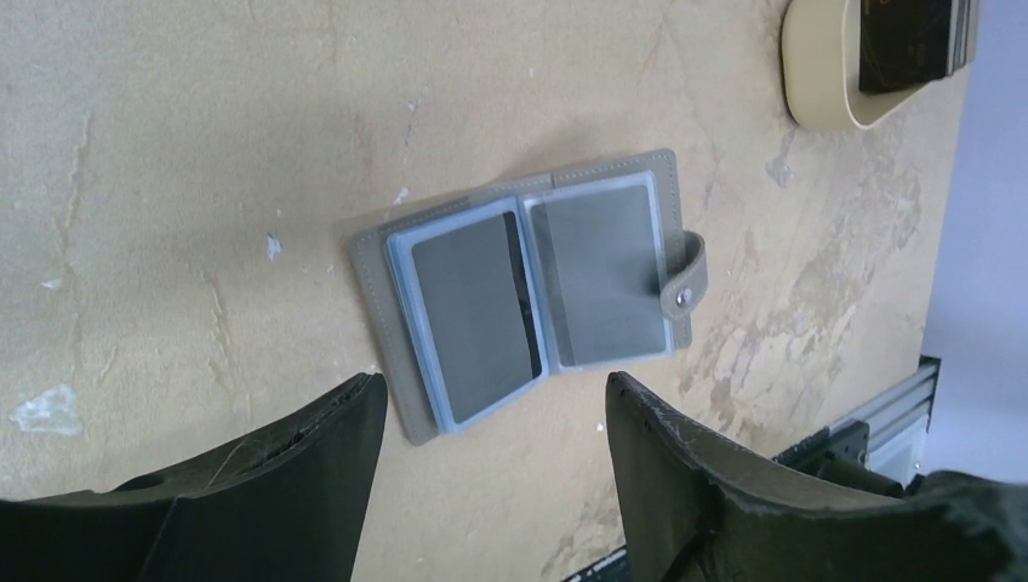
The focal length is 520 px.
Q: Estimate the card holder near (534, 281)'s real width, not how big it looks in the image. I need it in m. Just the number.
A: 0.099
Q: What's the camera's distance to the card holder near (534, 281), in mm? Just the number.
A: 249
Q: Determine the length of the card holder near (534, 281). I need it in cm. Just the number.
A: 15.5
